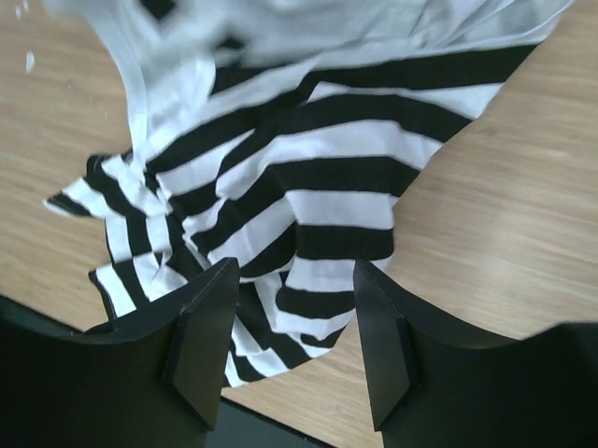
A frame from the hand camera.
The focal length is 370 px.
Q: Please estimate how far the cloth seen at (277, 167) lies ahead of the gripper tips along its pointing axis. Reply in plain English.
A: I'd say 3 inches.
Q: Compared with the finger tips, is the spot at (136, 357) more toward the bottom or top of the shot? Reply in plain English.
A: The spot at (136, 357) is closer to the bottom edge than the finger tips.
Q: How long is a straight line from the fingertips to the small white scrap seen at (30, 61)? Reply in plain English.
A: I'd put it at 13 inches.
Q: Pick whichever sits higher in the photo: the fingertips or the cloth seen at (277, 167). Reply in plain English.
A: The cloth seen at (277, 167) is higher in the photo.
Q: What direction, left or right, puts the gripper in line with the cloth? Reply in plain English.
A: The answer is left.
